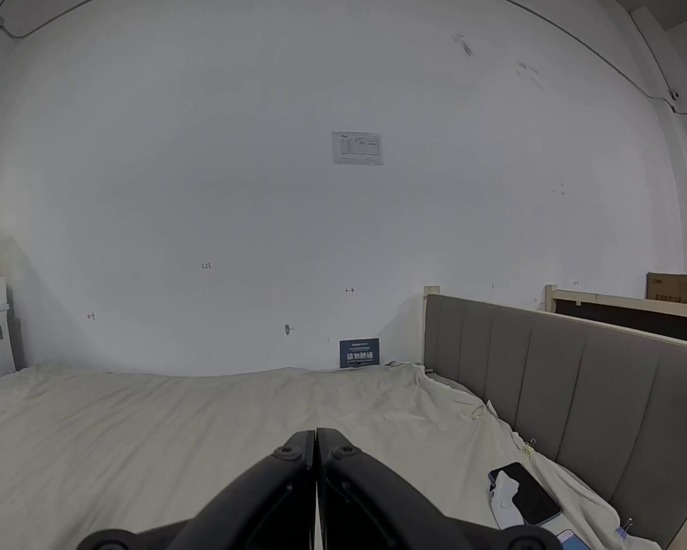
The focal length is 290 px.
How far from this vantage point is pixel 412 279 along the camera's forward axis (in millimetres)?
1289

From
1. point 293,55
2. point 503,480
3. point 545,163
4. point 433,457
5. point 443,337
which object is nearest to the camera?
point 503,480

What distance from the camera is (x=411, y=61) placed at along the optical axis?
1288 mm

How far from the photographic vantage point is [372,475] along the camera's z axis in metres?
0.068

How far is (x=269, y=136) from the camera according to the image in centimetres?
118.6

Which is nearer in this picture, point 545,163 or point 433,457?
point 433,457

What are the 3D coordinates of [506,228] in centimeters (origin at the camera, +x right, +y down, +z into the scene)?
(84.6, -25.6, 137.0)

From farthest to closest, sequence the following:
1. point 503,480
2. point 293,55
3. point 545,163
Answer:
point 545,163 > point 293,55 > point 503,480

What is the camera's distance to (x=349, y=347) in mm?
1241

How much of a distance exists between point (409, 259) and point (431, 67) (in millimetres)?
1079

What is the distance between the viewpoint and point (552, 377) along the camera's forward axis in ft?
1.557

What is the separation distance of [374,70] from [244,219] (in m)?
0.991

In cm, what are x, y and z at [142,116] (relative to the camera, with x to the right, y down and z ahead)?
(-95.4, -81.1, 108.1)

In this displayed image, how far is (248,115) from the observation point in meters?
1.170

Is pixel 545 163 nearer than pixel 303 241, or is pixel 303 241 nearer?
pixel 303 241

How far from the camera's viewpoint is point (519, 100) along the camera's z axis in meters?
1.387

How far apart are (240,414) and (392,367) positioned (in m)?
0.653

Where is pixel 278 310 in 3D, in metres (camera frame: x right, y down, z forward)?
(-0.271, 0.148, 1.194)

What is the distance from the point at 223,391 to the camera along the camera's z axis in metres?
0.913

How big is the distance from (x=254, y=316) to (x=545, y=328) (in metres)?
1.038

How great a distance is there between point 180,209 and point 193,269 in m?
0.271

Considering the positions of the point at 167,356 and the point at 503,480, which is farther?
the point at 167,356

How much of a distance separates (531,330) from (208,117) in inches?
57.23
